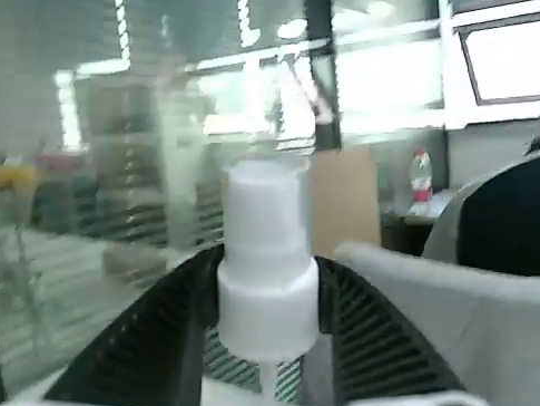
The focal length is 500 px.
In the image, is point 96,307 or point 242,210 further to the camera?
point 96,307

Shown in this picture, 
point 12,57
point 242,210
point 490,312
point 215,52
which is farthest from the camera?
point 215,52

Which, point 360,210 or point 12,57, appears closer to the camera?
point 12,57

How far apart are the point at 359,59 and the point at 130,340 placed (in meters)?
1.354

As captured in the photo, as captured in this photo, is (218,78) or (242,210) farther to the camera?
(218,78)

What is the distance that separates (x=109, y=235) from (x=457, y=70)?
5.111ft

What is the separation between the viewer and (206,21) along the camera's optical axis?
0.916 metres

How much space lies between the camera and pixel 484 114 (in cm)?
185.9

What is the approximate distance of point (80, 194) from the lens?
2.461 ft

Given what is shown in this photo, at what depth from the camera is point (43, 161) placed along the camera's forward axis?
2.301ft

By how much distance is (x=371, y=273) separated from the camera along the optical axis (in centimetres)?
52.6

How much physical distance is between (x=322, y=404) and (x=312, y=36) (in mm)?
861

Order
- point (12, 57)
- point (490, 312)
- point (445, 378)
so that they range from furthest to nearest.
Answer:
point (12, 57)
point (490, 312)
point (445, 378)

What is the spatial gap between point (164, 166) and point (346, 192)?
1.512 feet

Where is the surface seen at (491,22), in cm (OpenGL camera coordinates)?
(81.2, 65.9, -179.4)

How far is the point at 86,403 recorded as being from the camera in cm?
8.2

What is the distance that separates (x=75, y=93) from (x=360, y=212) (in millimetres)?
704

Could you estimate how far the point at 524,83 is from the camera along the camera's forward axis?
5.782ft

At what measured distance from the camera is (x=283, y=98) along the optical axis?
43.28 inches

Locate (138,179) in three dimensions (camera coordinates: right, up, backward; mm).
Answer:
(-213, 39, -826)

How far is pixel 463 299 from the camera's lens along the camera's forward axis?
452 millimetres

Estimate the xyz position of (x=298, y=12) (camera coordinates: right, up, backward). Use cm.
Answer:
(6.6, 43.1, -112.5)

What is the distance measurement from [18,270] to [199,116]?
0.395m
